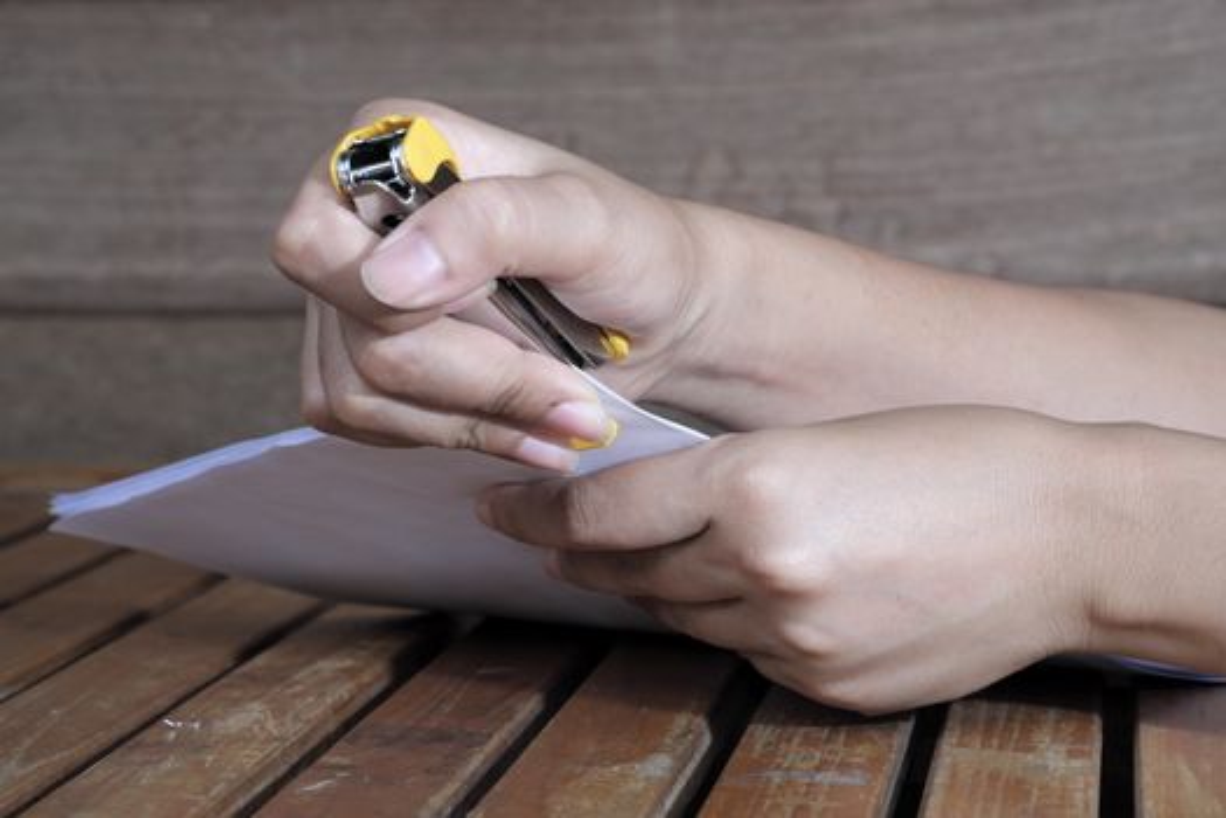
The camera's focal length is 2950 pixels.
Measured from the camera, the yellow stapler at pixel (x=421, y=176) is 63.2 cm away.
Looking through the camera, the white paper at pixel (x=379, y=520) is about 75.1 cm away.
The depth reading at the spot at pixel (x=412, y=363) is 67.1 cm.
